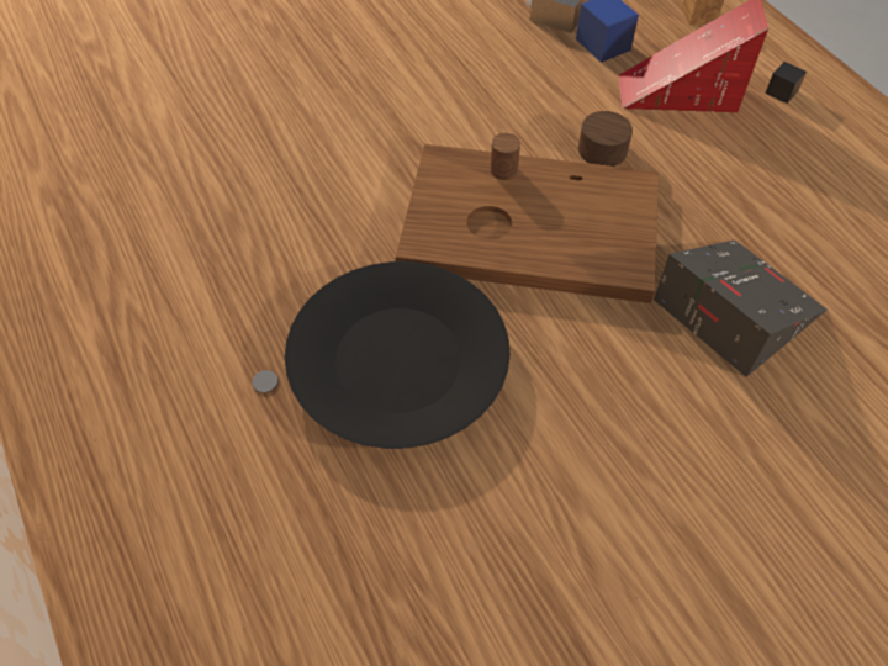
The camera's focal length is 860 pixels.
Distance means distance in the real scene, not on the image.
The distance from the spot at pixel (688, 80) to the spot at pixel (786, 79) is 0.105 meters.
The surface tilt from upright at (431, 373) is 90 degrees.
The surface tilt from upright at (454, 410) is 68 degrees.
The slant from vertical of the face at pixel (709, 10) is 0 degrees.
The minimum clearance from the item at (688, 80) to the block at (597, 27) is 0.024 meters.
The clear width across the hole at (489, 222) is 0.040 meters.
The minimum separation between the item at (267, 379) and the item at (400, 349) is 0.019 meters.
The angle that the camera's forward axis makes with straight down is 35 degrees.
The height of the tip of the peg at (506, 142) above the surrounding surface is 0.033 meters.
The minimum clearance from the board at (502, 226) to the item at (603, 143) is 0.014 meters.
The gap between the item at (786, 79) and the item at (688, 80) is 0.032 meters.
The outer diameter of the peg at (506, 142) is 0.026 meters.
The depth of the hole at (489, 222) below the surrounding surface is 0.007 meters.
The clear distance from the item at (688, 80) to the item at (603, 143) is 0.043 meters.
